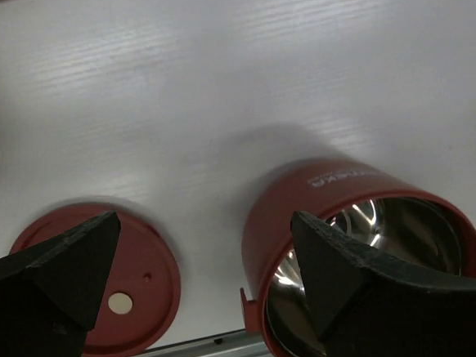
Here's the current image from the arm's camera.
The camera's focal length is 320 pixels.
Please report the distance between the fingertips and the red lid at (x=142, y=289). 16.1 centimeters
